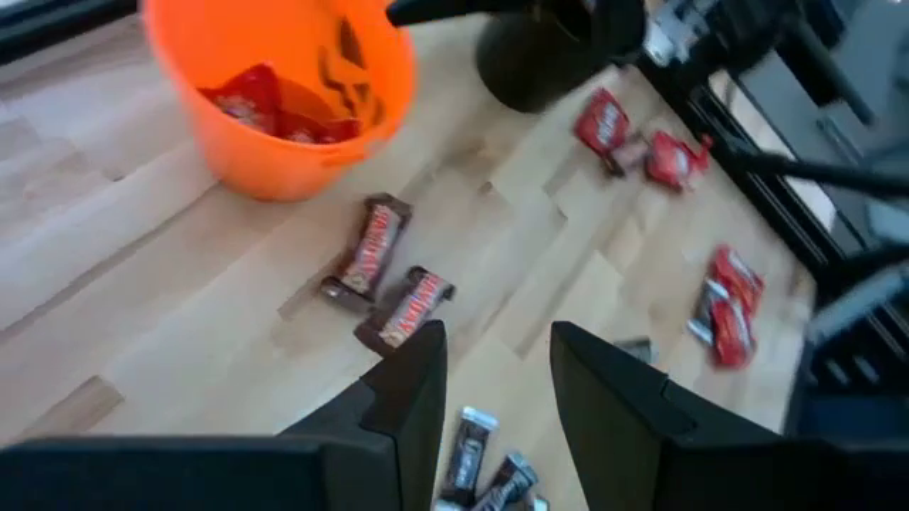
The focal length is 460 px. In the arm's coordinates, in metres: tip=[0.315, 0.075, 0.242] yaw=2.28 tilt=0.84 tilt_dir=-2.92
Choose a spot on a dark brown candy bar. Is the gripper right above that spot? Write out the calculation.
Dark brown candy bar: at (351, 286)
Where the gripper would land: (310, 404)
Error right in the picture ≈ 0.017 m
Error up in the picture ≈ 0.081 m
Picture right, in the arm's axes = (cos(yaw), sin(yaw)) = (cos(2.28), sin(2.28)) = (-0.651, 0.759)
Picture up, in the arm's axes = (-sin(yaw), cos(yaw)) = (-0.759, -0.651)
Move = error right * picture right + error up * picture up = 0.017 * (-0.651, 0.759) + 0.081 * (-0.759, -0.651) = (-0.073, -0.040) m
New position = tip + move = (0.315, 0.075) + (-0.073, -0.040) = (0.242, 0.035) m
Length of the move = sqrt((-0.073)^2 + (-0.040)^2) = 0.083 m
Lined up (within 0.02 m)? 0.083 >= 0.02, so no
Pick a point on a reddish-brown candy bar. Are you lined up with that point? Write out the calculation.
Reddish-brown candy bar: at (247, 98)
Where the gripper would land: (310, 404)
Error right in the picture ≈ -0.073 m
Error up in the picture ≈ 0.214 m
Picture right, in the arm's axes = (cos(yaw), sin(yaw)) = (cos(2.28), sin(2.28)) = (-0.651, 0.759)
Picture up, in the arm's axes = (-sin(yaw), cos(yaw)) = (-0.759, -0.651)
Move = error right * picture right + error up * picture up = -0.073 * (-0.651, 0.759) + 0.214 * (-0.759, -0.651) = (-0.115, -0.195) m
New position = tip + move = (0.315, 0.075) + (-0.115, -0.195) = (0.200, -0.120) m
Length of the move = sqrt((-0.115)^2 + (-0.195)^2) = 0.226 m
Lined up (within 0.02 m)? 0.226 >= 0.02, so no
